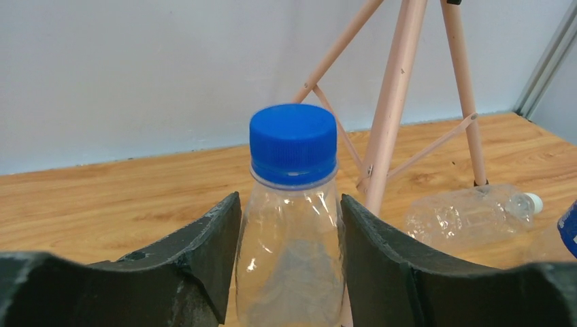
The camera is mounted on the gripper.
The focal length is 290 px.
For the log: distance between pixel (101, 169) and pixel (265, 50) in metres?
approx. 0.300 m
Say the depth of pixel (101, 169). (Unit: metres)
approx. 0.429 m
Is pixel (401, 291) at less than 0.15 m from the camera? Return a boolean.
true
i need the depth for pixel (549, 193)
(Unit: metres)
approx. 0.437 m
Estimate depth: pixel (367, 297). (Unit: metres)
approx. 0.099 m
